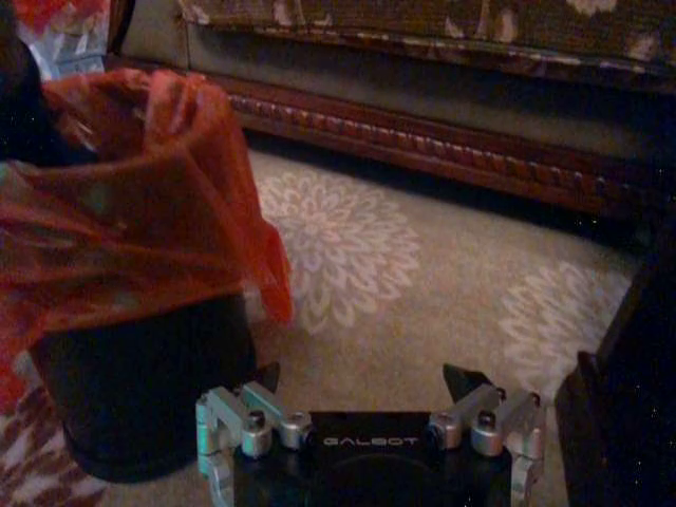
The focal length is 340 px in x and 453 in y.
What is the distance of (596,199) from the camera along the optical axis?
658 millimetres

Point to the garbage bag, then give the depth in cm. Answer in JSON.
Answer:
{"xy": [137, 211], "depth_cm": 26.0}

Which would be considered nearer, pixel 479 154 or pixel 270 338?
pixel 270 338

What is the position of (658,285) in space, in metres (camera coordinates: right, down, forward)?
(0.317, 0.019, 0.341)

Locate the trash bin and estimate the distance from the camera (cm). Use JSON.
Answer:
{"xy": [148, 390], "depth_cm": 32.9}

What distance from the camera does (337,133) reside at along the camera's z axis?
77.9 cm

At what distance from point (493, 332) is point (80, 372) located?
0.536 meters

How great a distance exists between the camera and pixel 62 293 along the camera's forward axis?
25.9 centimetres

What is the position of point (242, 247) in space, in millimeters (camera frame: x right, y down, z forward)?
(-93, -9, 321)

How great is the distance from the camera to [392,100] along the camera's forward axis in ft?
2.391

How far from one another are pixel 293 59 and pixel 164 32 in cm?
33.9

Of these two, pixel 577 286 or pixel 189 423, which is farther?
pixel 577 286

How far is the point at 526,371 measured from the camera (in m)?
0.500

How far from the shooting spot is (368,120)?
2.471 feet

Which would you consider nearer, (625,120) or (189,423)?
(189,423)

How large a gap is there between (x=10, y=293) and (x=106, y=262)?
66 millimetres

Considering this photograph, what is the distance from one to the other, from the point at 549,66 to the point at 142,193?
1.934 ft

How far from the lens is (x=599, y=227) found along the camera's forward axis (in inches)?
30.73

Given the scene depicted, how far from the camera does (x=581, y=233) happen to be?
762 mm
